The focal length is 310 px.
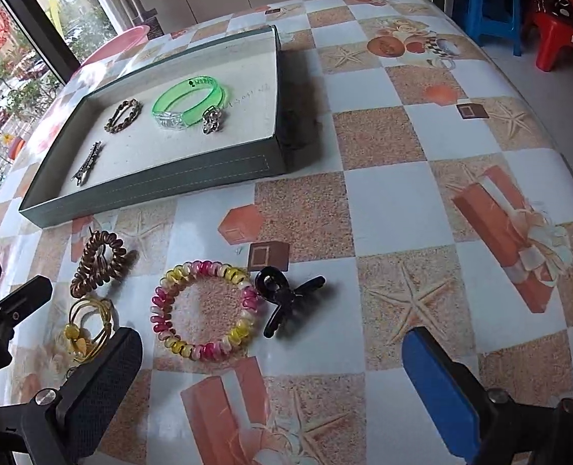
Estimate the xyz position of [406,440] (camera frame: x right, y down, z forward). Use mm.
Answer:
(61, 102, 119)

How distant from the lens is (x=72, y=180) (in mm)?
292

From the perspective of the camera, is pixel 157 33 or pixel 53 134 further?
pixel 157 33

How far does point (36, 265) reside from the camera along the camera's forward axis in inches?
9.53

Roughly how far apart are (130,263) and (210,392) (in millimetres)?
116

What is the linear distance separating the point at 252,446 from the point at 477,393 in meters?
0.120

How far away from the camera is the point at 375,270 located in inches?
6.71

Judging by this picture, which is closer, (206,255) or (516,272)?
(516,272)

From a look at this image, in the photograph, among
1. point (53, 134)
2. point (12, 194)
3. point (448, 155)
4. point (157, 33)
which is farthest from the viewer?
point (157, 33)

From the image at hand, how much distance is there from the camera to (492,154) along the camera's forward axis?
7.37 inches

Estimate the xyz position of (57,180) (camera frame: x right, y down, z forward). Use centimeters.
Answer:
(-27.8, -6.6, 29.8)

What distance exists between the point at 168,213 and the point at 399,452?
0.732ft

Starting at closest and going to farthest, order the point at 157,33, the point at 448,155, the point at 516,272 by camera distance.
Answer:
the point at 516,272 → the point at 448,155 → the point at 157,33

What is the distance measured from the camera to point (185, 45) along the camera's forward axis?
1.346 feet

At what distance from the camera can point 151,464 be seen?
0.134m

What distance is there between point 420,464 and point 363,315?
89 mm

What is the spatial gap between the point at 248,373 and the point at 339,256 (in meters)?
0.085

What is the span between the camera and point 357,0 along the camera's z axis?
37.7 cm

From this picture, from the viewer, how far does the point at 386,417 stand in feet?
0.421

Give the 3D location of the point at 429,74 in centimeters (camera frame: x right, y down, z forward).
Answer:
(13.8, -15.1, 24.5)

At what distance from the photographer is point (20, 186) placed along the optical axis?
0.327m

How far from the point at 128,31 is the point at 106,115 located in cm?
103.9

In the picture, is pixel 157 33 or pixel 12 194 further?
pixel 157 33
